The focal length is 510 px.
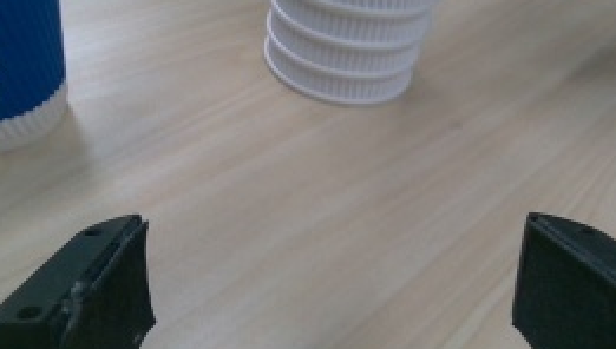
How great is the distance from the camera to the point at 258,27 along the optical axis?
0.958 ft

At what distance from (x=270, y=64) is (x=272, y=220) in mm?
98

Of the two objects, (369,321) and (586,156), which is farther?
(586,156)

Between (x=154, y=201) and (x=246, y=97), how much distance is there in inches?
2.99

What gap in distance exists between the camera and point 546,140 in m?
0.256

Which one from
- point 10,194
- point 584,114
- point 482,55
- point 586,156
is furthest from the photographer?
point 482,55

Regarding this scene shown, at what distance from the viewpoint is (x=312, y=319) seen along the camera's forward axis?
0.543ft

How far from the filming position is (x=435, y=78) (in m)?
0.281

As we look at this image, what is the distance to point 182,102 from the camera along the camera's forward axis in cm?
23.5

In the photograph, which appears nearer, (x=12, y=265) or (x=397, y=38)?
(x=12, y=265)

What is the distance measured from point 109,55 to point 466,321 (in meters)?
0.202

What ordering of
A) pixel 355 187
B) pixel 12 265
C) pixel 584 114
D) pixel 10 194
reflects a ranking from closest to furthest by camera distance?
pixel 12 265, pixel 10 194, pixel 355 187, pixel 584 114

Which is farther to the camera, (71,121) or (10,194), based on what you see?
(71,121)

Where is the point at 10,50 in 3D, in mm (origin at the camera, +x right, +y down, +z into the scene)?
(-99, -41, 169)

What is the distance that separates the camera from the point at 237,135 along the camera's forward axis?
8.82 inches

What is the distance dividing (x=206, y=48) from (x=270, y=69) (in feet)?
0.119

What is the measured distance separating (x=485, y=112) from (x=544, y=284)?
0.624 ft

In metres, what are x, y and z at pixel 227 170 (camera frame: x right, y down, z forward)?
(-0.033, -0.001, 0.208)

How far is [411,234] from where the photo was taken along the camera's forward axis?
199mm

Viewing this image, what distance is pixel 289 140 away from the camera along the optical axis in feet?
0.746

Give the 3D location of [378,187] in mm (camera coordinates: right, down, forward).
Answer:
(29, 6, 215)

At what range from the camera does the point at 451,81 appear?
28.2 centimetres

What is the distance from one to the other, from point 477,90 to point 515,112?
0.074ft
